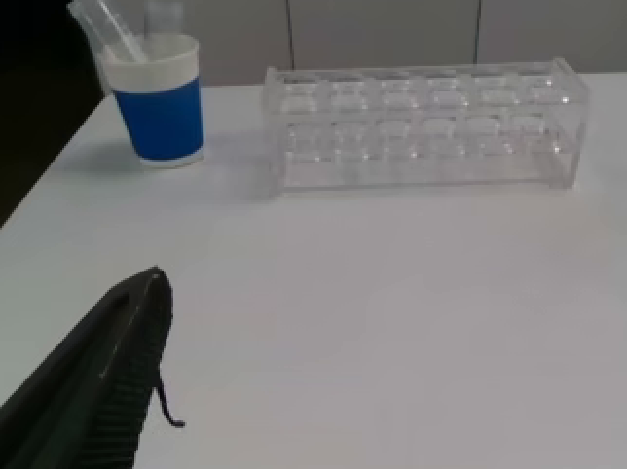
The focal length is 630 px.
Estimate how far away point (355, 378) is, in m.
0.34
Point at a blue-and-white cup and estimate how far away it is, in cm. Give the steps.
Pixel: (156, 90)
Endpoints: (144, 44), (192, 161)
Apparent size = √((192 − 144)² + (161 − 44)²) = 126 px
True size ≈ 10.2 cm
Distance = focal length × true size / apparent size = 630 × 10.2 / 126 = 51.0 cm
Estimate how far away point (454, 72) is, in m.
0.50
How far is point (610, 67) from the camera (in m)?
1.18
